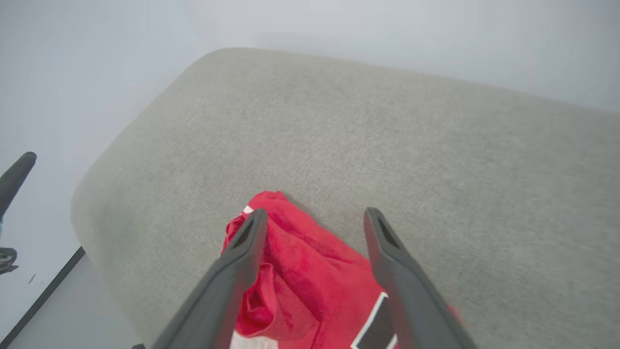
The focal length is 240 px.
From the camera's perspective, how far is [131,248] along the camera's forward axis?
343mm

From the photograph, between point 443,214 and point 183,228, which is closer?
point 443,214

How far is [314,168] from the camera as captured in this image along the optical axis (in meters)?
0.29

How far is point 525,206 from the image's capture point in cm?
21.2

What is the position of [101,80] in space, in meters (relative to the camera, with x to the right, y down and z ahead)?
(-0.642, -0.288, 0.726)

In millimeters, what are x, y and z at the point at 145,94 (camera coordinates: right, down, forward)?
(-551, -267, 801)

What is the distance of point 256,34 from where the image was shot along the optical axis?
0.69 meters

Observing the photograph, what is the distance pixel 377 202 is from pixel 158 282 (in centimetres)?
28.8

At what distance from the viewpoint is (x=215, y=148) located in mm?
370

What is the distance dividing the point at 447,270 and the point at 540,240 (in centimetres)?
8.1

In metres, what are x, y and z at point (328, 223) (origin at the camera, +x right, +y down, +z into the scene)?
(0.021, 0.053, 0.253)

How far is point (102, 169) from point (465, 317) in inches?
23.25

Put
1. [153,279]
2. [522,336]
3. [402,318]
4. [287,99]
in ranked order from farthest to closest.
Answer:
[287,99] → [153,279] → [522,336] → [402,318]

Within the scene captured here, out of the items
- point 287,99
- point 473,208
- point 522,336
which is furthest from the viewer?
point 287,99

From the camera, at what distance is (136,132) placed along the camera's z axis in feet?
1.54

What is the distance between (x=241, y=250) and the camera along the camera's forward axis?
0.08m

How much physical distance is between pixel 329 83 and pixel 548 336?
0.37 metres

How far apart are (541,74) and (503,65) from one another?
5.6 centimetres

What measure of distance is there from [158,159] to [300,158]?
0.26 m

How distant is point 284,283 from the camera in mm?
179

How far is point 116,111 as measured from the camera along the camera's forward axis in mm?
790

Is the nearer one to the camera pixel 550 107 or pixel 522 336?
pixel 522 336

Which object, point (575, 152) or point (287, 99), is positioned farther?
point (287, 99)
